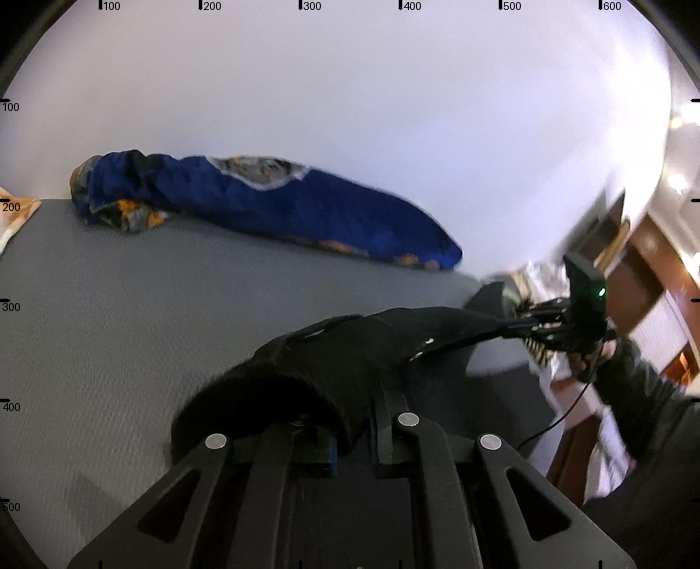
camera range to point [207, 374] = 22.6 cm
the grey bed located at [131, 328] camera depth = 20.2 cm
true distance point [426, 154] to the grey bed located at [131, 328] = 56.9 cm
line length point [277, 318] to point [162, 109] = 34.3 cm
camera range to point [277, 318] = 31.9 cm
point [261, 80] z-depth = 27.2 cm
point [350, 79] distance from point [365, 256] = 31.4 cm
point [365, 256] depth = 49.0 cm
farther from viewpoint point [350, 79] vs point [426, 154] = Point [426, 154]
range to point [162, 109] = 23.3 cm
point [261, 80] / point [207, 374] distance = 38.1 cm
